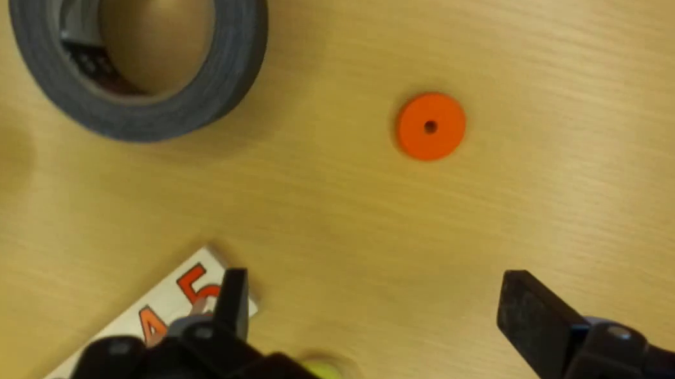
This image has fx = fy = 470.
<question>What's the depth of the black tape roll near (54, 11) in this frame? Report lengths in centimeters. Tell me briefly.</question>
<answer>In camera coordinates, the black tape roll near (54, 11) has a depth of 23.2 cm.</answer>
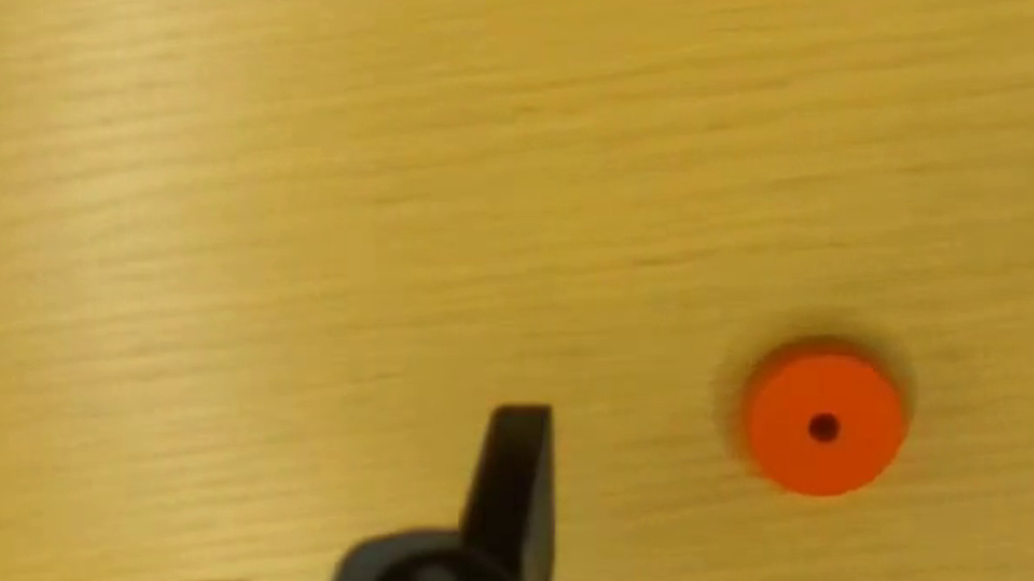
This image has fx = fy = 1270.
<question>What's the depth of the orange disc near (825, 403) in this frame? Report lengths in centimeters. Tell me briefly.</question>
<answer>In camera coordinates, the orange disc near (825, 403) has a depth of 29.2 cm.</answer>
